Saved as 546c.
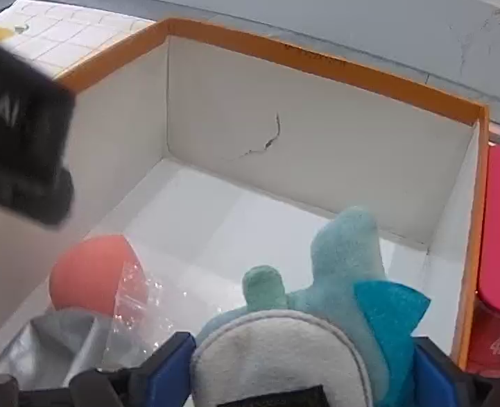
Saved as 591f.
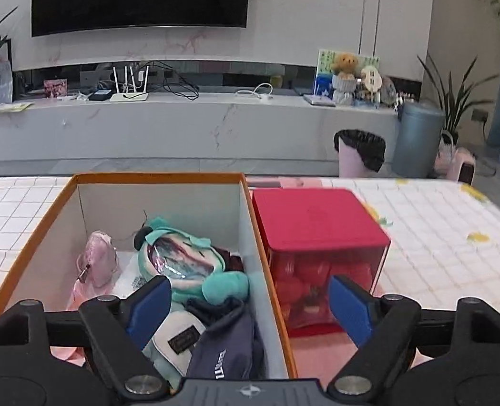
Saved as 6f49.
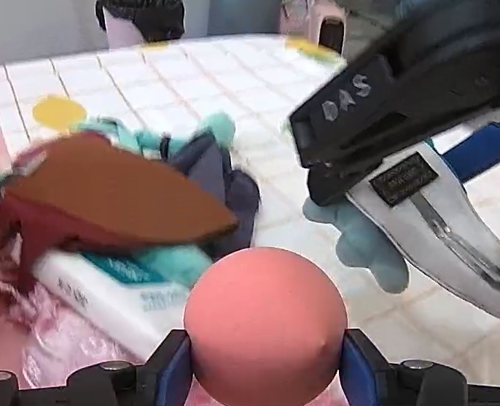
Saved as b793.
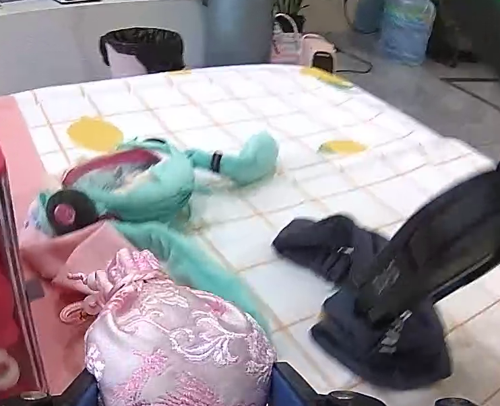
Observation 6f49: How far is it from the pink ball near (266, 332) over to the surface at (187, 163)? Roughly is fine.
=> 21 cm
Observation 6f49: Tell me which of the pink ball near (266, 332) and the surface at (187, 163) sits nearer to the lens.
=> the pink ball near (266, 332)
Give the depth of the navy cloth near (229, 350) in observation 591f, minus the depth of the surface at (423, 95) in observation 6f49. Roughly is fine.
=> 12 cm
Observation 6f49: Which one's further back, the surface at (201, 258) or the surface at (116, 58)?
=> the surface at (116, 58)
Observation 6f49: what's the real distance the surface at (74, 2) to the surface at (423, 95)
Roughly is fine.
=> 164 cm
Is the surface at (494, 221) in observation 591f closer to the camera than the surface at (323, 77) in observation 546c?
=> no
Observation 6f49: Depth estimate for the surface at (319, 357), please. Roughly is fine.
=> 13 cm
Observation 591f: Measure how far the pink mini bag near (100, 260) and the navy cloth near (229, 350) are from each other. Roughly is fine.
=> 18 cm
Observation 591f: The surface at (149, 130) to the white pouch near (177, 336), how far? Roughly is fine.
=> 157 cm
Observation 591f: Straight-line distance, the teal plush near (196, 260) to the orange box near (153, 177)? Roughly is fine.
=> 11 cm
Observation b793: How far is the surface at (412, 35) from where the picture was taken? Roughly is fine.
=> 242 cm
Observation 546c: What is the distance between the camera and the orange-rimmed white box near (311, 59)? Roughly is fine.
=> 30 cm
